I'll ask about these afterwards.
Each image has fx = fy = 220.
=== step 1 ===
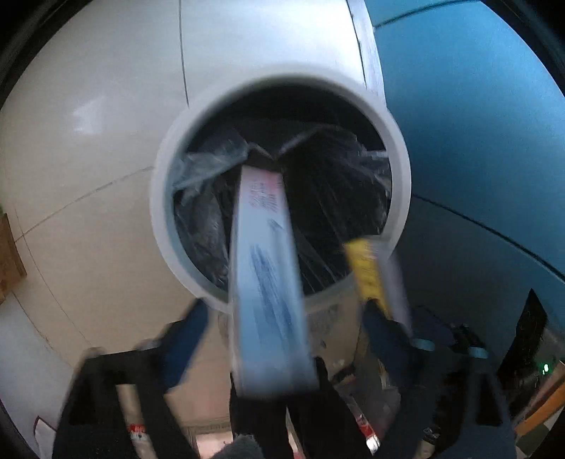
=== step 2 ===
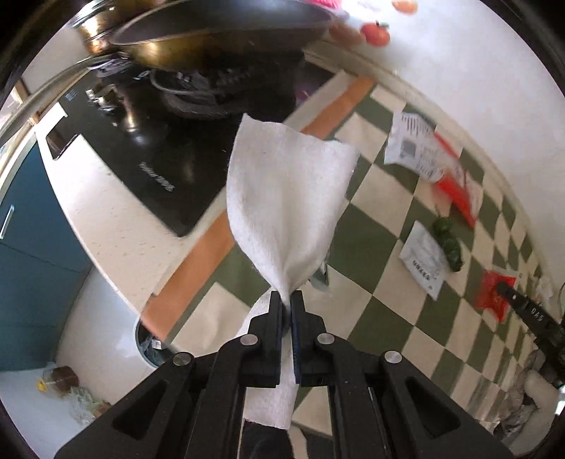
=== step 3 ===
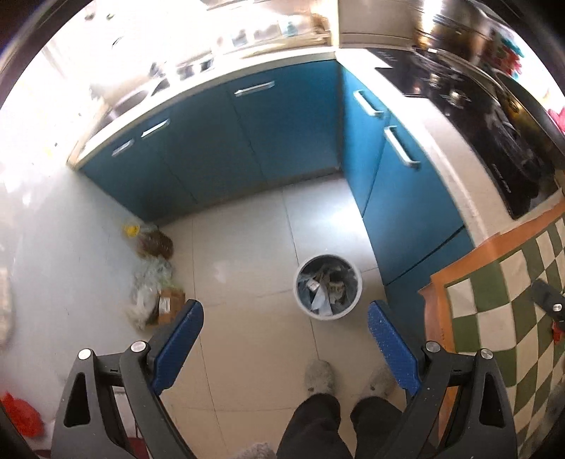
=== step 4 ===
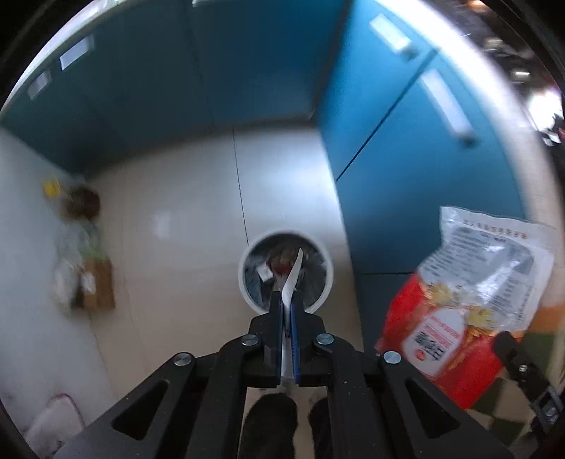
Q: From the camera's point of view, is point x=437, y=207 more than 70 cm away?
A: No.
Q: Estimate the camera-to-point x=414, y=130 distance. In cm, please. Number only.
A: 30.2
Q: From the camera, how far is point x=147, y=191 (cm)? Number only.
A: 80.9
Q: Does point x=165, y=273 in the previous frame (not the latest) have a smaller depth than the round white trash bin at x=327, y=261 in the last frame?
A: No.
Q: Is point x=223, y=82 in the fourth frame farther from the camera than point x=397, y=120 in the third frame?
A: Yes.
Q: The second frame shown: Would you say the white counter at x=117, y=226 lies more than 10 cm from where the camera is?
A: Yes.
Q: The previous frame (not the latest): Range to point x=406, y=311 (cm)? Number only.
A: 61.4
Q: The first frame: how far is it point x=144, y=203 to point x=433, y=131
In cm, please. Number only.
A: 53.7
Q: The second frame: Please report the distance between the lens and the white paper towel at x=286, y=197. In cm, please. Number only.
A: 12.6
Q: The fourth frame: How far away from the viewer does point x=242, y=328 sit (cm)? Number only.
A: 75.9
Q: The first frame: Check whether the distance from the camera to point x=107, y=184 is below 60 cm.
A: Yes.
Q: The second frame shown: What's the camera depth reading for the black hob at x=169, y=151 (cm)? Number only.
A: 22.7
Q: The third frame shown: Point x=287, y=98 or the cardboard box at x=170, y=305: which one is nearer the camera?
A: point x=287, y=98
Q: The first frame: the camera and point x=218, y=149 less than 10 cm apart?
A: No.
